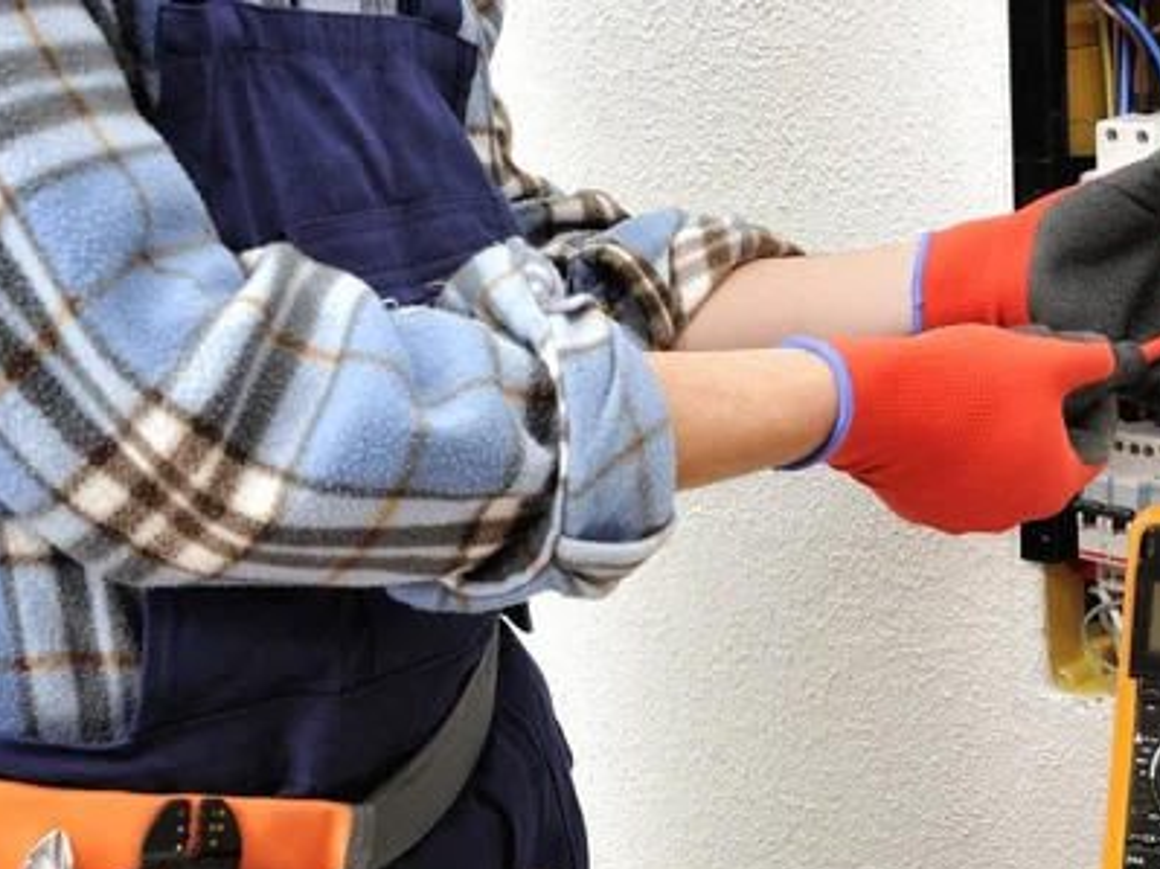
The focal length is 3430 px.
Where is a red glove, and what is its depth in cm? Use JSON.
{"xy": [975, 422], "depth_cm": 146.9}
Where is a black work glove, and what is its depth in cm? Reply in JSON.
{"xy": [1129, 283], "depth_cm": 156.0}
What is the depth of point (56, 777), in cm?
134.4
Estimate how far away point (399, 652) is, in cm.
140.5
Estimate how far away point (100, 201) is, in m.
1.22
